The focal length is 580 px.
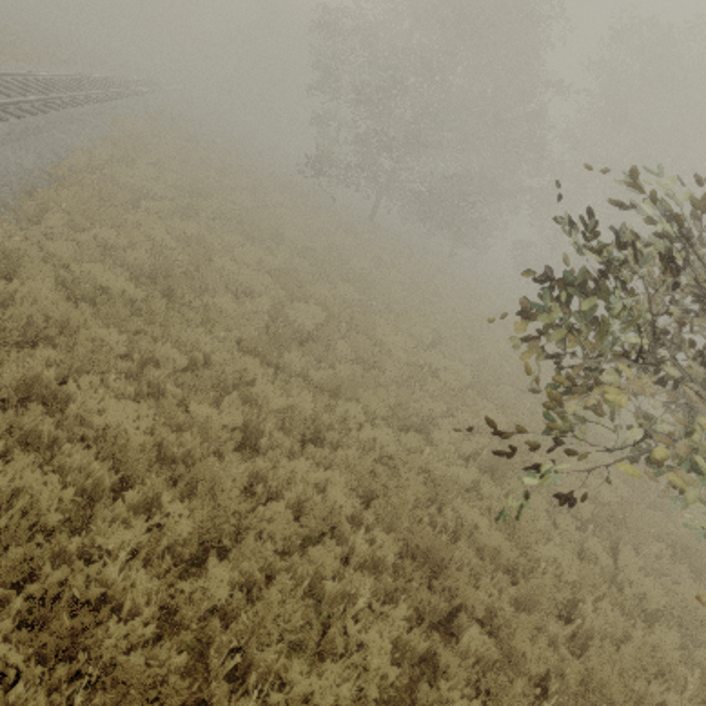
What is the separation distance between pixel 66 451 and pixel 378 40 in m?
32.8

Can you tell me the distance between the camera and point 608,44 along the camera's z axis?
31.0 m

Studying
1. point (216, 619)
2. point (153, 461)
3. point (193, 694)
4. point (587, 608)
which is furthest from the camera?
point (587, 608)

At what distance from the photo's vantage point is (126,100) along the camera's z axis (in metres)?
30.2

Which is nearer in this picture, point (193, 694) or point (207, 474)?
point (193, 694)

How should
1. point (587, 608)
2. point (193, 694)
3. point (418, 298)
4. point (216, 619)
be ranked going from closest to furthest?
1. point (193, 694)
2. point (216, 619)
3. point (587, 608)
4. point (418, 298)

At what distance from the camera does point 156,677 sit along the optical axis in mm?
4157

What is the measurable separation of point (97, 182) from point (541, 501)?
11475 mm

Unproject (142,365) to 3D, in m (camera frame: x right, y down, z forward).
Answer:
(-2.82, 0.13, 8.28)

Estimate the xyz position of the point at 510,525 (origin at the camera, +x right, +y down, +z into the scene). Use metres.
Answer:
(2.24, 2.37, 8.23)

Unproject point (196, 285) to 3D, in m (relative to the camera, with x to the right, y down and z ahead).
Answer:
(-2.82, -1.28, 10.91)

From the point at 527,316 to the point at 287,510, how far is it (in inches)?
133

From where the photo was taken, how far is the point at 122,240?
11055 mm

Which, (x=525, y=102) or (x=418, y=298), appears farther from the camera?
(x=525, y=102)

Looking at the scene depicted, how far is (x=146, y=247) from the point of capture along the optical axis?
1180cm

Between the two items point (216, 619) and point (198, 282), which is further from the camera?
point (198, 282)

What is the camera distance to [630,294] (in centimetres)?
538

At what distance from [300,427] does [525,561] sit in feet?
11.5

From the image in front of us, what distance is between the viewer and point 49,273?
8.72 meters

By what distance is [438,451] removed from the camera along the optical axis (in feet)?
32.2

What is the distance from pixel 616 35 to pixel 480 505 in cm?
3087

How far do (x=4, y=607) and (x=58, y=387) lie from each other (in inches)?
108
